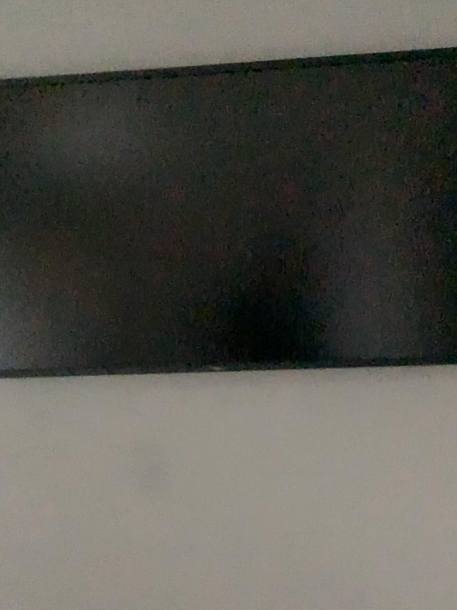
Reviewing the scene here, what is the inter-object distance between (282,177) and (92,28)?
2.02ft

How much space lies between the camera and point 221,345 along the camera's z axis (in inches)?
78.1

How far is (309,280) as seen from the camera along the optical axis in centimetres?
195

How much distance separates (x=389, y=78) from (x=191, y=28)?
1.64 ft

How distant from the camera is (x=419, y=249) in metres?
1.93

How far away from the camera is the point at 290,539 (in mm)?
2093

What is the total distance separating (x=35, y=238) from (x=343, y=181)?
2.52 feet

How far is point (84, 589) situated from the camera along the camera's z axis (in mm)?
2157

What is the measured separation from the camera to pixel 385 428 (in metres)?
2.05

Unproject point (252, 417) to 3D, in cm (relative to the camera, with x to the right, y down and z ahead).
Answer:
(6, 29, 209)

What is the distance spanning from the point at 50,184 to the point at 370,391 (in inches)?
37.4

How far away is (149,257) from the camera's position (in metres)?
2.00

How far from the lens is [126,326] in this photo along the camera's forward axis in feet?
6.60

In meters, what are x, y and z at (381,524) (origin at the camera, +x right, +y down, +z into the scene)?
(0.39, 0.56, 2.07)

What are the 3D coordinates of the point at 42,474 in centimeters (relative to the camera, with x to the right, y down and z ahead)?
(-50, 46, 215)

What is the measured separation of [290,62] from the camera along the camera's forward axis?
1.96 metres

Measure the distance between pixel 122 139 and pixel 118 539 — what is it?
104cm
